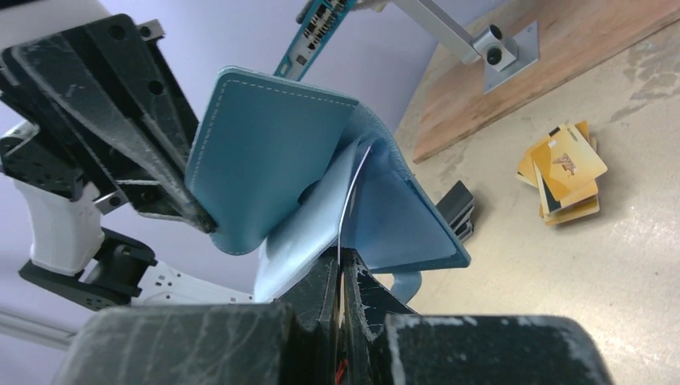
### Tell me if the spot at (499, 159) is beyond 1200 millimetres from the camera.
No

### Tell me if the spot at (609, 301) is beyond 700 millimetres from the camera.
No

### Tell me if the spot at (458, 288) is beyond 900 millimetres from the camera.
No

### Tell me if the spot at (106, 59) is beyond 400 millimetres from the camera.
No

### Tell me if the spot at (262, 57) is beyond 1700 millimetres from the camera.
No

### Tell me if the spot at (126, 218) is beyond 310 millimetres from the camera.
Yes

